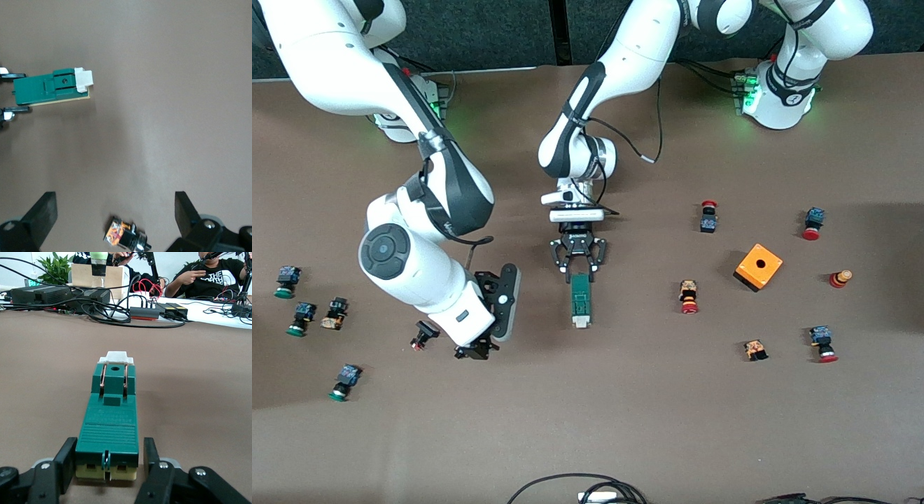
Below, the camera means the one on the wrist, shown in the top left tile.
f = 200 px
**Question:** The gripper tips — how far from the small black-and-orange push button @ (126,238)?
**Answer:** 20 cm

